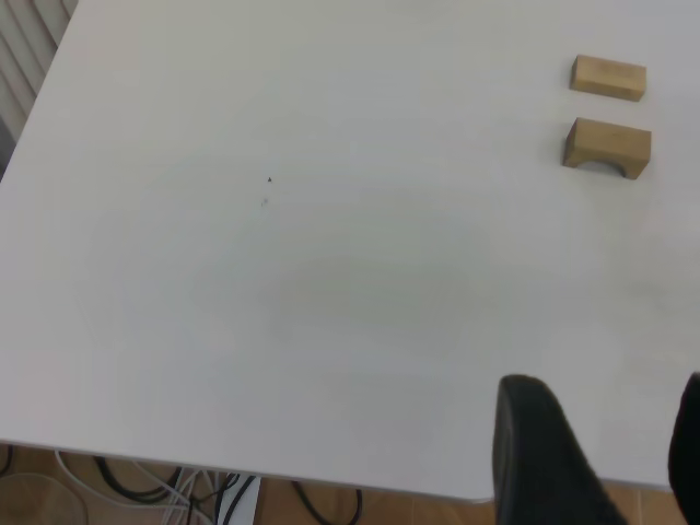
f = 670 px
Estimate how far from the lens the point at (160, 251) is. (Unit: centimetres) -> 53.4 centimetres
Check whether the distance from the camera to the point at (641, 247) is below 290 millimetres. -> no
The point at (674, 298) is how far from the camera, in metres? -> 0.524 metres
